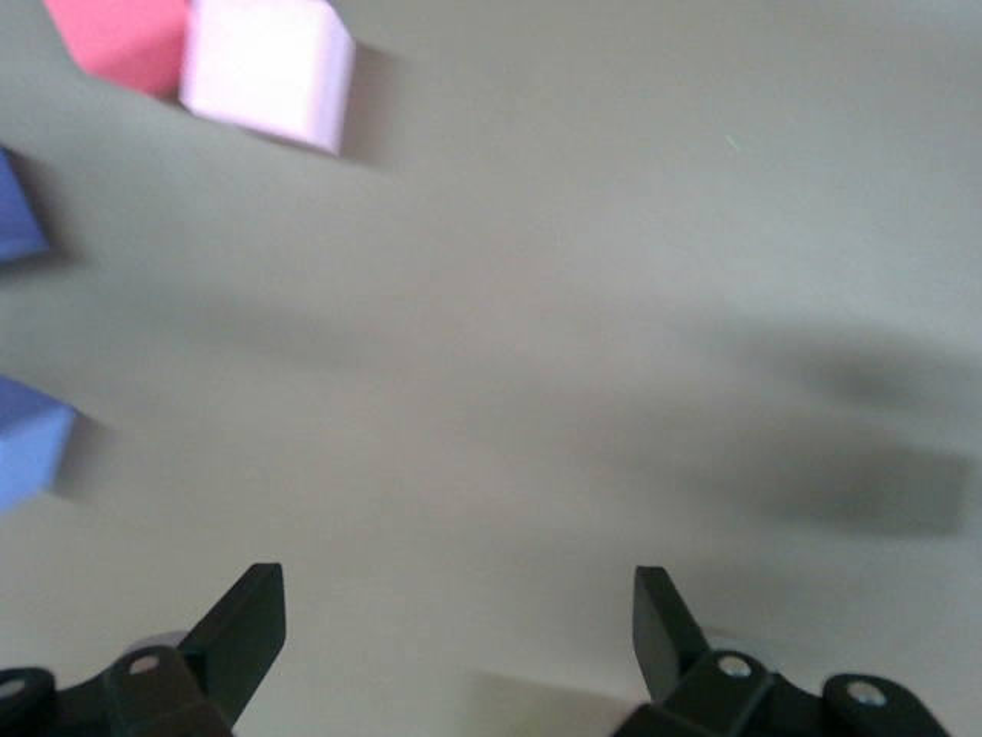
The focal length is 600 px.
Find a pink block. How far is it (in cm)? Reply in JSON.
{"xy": [267, 62], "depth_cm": 28.3}
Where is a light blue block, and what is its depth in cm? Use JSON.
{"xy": [36, 421], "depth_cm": 35.4}
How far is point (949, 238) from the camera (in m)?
0.37
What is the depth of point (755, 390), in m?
0.39
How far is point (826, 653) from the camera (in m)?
0.45
